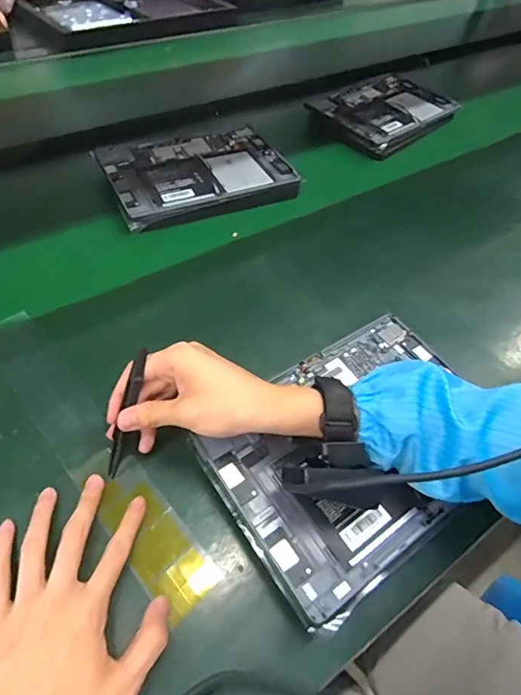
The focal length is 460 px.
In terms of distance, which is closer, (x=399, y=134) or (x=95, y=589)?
(x=95, y=589)

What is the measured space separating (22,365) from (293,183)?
0.428 metres

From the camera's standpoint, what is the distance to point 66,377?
0.418 metres

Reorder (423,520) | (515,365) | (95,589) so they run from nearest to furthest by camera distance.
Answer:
1. (95,589)
2. (423,520)
3. (515,365)

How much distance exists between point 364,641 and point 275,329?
0.281 m

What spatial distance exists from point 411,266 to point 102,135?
0.497 m

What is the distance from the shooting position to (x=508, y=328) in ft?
1.888

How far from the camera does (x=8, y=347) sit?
1.392 ft

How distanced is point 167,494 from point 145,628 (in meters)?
0.096

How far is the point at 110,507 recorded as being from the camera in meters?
0.367

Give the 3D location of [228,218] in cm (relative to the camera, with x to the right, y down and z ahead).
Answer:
(-4.4, -17.4, 60.1)

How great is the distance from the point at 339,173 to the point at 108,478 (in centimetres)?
60.9

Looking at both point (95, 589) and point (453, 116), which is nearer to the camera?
point (95, 589)

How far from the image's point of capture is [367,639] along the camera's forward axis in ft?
1.151

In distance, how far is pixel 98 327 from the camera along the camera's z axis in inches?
17.90

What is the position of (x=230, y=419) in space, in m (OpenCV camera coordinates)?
(-0.024, 0.053, 0.350)

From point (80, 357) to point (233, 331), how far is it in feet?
0.530

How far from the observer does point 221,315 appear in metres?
0.502

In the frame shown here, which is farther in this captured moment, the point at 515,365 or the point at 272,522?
the point at 515,365

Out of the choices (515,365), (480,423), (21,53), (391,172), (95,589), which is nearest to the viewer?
(95,589)

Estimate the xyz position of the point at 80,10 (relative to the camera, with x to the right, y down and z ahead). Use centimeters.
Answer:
(-41.9, -78.8, 97.0)

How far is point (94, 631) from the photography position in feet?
0.981

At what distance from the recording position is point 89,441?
0.390 meters
